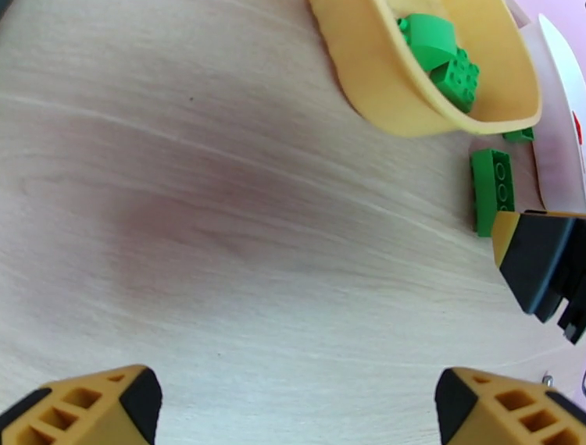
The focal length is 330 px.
What's farther from the viewpoint: the point at (199, 421) or the point at (373, 1)?
the point at (199, 421)
Estimate depth: the point at (521, 361). Give it in centimeters.
26 cm
Say which is nearer to the lens: the point at (350, 157) or the point at (151, 358).
the point at (151, 358)
the camera and the point at (248, 204) less than 6 cm apart?
no
For the log: distance between the point at (248, 204) and the point at (521, 361) in centimeters?
32 cm
Let me know the depth of the point at (301, 375). Give it in centimeters.
16 cm
what is distance between the point at (301, 375) and the point at (350, 157)
Give it in centimeters.
12 cm
